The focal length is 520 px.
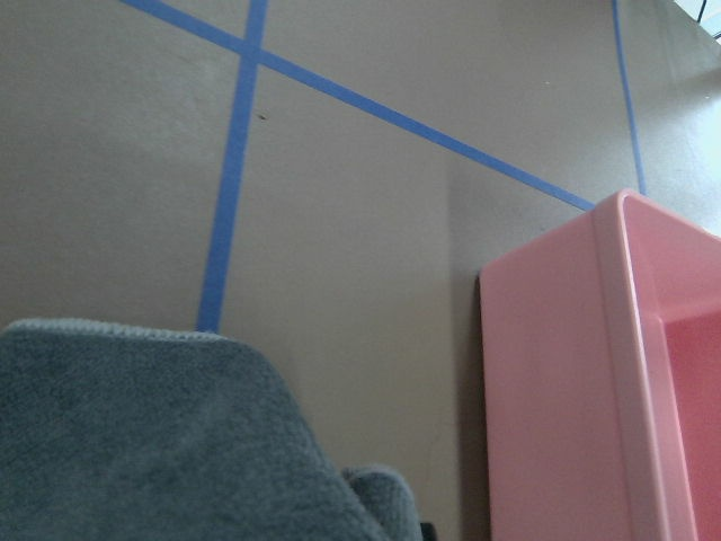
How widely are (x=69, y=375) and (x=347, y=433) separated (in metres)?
0.13

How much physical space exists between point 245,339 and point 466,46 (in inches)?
11.55

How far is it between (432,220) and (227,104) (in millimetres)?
139

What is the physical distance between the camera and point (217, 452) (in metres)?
0.16

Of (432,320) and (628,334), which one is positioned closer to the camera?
(628,334)

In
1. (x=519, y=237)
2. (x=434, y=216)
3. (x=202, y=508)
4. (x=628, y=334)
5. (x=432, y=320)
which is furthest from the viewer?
(x=519, y=237)

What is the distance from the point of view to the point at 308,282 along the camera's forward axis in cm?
26.4

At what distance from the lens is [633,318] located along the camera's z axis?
0.763ft

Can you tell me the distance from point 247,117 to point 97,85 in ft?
0.23

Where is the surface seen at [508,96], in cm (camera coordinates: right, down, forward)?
(11.7, -13.7, 41.5)

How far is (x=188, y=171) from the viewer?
24.4 cm

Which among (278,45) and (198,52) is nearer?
(198,52)

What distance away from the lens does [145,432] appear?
16.8 cm

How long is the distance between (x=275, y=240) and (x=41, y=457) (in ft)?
0.45

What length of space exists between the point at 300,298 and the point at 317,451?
0.10 meters

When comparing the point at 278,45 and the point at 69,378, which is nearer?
the point at 69,378

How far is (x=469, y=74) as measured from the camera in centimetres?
39.1

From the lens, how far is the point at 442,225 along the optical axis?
0.33m

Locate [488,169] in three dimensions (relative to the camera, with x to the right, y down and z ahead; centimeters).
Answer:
(9.1, -7.1, 37.3)

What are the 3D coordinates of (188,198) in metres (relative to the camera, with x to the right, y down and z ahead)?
(-0.080, -0.032, 0.240)

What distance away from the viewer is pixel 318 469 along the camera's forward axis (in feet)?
0.52

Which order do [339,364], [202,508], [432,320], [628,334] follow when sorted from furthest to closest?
[432,320], [339,364], [628,334], [202,508]

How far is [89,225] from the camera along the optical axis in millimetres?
213
